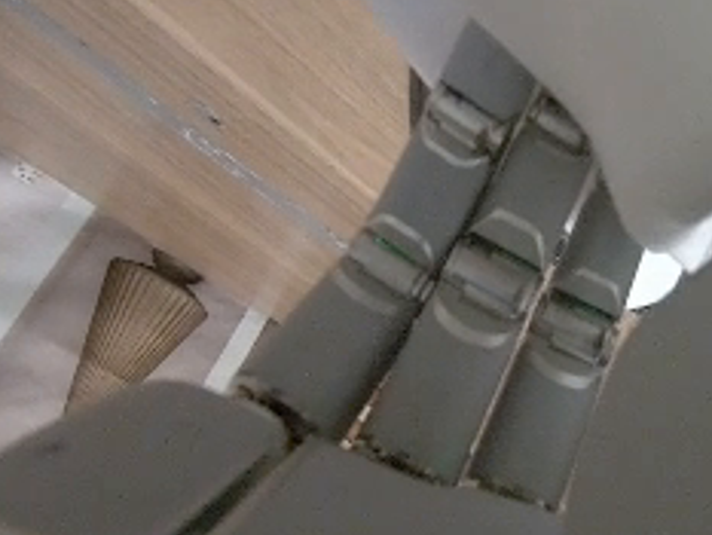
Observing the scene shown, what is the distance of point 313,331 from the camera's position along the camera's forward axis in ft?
0.290

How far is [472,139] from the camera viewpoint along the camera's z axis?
9.9 cm

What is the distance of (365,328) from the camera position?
0.089m

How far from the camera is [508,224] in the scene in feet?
0.308

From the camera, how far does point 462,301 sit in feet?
0.299

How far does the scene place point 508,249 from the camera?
93mm

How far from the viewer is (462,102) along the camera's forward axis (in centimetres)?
10.1
